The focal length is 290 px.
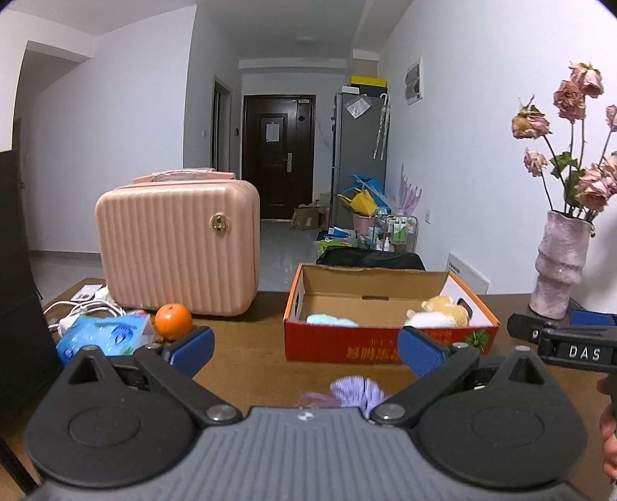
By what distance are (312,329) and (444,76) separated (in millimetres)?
1779

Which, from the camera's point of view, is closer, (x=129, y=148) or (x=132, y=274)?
(x=132, y=274)

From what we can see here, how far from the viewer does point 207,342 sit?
0.128 meters

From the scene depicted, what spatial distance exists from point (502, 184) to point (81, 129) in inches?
144.38

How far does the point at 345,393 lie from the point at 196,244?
1.063 feet

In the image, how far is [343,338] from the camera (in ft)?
1.239

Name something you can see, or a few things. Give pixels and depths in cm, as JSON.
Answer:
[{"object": "orange", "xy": [172, 320], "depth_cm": 40.9}, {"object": "cardboard box", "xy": [386, 305], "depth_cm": 57.5}, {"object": "purple striped cloth", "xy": [357, 391], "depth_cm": 25.3}, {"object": "blue packet", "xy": [104, 335], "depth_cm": 32.1}, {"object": "brown table", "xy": [247, 362], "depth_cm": 39.2}]

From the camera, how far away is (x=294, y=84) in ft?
13.389

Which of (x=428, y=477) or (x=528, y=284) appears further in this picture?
(x=528, y=284)

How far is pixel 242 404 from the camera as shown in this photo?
31.4 centimetres

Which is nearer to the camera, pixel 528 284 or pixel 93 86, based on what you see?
pixel 528 284

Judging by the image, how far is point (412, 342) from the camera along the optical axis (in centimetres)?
12.2

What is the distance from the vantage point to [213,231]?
0.436 metres

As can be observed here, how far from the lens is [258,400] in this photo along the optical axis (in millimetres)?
324

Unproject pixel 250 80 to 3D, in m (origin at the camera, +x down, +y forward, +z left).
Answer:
(-2.916, 4.032, 0.927)

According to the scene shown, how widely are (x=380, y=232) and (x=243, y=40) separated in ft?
10.386

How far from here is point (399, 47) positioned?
2.103 metres

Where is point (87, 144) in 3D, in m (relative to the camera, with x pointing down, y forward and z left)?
(-1.223, 2.257, 2.358)
